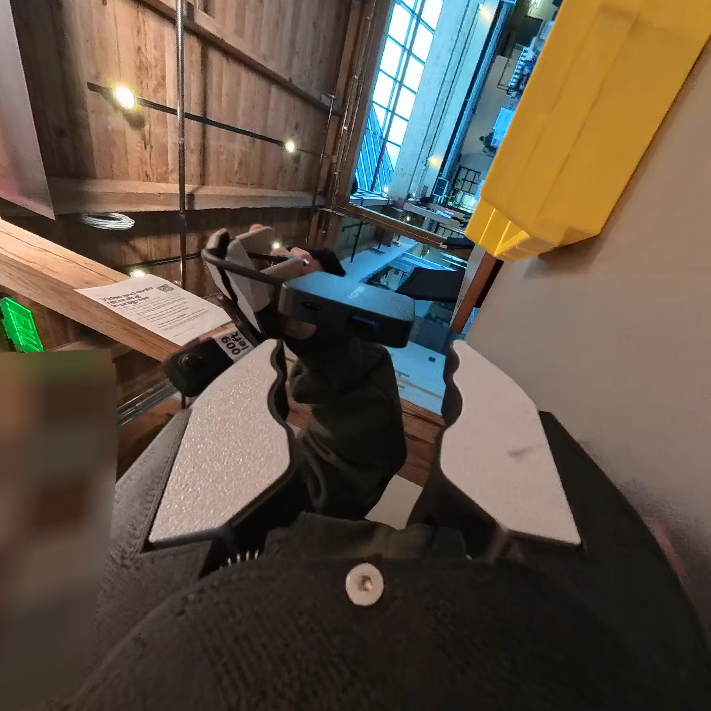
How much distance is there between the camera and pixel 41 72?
1.977 metres

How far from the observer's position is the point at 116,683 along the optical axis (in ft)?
0.134

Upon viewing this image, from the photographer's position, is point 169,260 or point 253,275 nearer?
point 253,275

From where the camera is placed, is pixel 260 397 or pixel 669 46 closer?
pixel 260 397

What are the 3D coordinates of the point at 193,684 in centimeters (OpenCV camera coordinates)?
(-2.0, 4.2, 4.1)

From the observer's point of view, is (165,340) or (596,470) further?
(165,340)

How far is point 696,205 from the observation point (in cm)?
15.7

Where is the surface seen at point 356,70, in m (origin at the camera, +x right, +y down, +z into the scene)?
(0.021, -3.983, 4.573)

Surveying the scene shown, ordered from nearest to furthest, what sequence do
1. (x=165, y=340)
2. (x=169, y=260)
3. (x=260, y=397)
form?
(x=260, y=397), (x=165, y=340), (x=169, y=260)

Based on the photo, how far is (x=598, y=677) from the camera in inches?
1.56

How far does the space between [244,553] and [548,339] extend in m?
0.280

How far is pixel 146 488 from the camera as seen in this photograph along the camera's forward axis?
0.069 meters

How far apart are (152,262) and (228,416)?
374.4cm

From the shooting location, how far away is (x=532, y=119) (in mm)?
246

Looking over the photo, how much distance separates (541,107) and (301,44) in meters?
5.027

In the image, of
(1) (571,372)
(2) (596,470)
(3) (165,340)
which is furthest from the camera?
(3) (165,340)

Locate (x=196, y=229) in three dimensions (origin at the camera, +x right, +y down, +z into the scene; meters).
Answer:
(-1.686, -1.337, 3.501)

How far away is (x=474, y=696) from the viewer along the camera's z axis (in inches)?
1.52

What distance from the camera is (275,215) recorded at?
470.9 cm

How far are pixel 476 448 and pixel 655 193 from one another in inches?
9.46

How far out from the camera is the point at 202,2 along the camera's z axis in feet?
8.670

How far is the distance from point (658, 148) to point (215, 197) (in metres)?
3.668

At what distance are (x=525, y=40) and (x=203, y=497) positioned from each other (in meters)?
7.281
